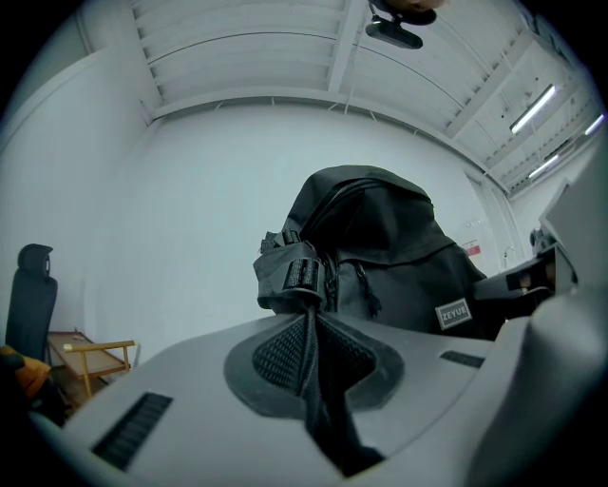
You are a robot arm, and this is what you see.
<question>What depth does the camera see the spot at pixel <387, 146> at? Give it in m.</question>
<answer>1.094 metres</answer>
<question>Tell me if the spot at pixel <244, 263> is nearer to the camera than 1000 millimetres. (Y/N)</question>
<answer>Y</answer>
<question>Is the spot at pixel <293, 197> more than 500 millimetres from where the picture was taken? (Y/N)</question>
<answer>Y</answer>
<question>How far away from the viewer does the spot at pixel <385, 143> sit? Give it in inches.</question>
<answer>43.7 inches</answer>
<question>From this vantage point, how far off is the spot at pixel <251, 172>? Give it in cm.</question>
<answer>77.1 centimetres</answer>
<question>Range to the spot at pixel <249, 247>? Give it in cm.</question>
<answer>62.8 centimetres</answer>
